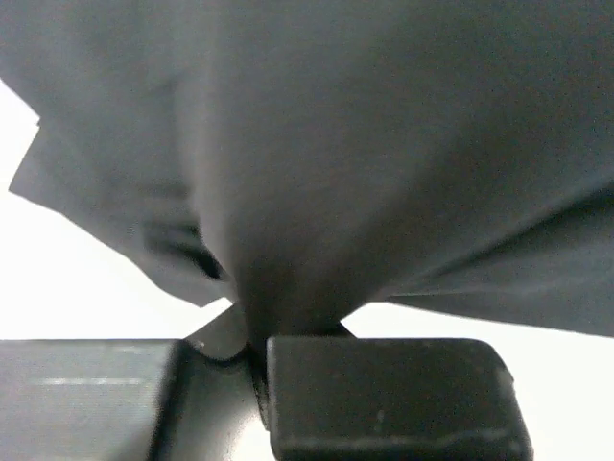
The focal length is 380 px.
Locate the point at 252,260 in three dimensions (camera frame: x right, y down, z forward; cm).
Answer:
(-1.7, 0.9, 13.4)

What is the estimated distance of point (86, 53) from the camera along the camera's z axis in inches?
5.64

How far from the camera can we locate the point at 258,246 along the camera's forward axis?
0.442 feet

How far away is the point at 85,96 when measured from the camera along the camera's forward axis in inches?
6.02

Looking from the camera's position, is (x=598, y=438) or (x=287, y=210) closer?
(x=287, y=210)

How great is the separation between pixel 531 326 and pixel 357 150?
0.103 metres

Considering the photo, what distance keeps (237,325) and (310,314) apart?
0.063ft

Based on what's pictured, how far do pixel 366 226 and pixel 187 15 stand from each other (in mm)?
93

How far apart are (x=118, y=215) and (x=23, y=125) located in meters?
0.055

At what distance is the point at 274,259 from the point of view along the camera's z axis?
0.133m

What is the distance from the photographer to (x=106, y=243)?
7.29 inches

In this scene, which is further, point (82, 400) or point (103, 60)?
point (103, 60)

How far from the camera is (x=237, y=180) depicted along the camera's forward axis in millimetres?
135

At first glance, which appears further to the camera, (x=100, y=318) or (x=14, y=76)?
(x=100, y=318)

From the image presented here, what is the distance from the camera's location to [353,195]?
0.128m

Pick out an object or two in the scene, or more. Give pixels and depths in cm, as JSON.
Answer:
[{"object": "dark cloth", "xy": [365, 155], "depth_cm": 12.6}]

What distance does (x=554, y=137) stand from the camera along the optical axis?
0.366 feet

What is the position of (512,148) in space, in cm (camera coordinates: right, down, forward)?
(6.6, -2.7, 11.6)
